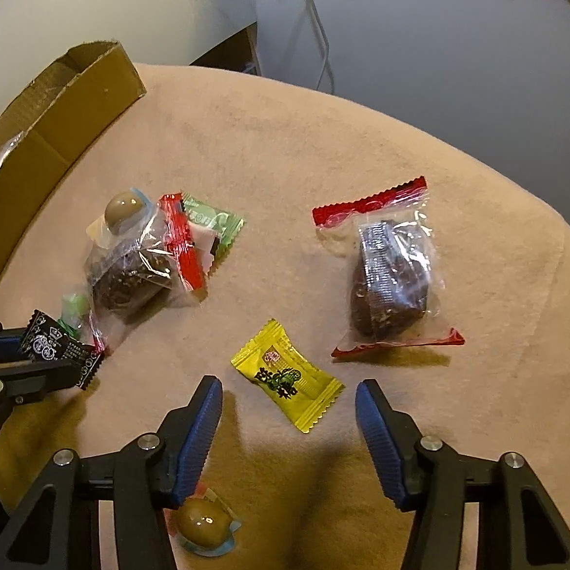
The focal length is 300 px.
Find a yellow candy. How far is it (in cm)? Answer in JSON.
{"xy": [302, 390], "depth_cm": 12.2}
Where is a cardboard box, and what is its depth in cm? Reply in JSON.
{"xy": [77, 97], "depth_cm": 14.5}
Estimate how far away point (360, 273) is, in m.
0.113
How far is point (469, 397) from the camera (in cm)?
11.6
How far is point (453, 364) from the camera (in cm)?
12.1
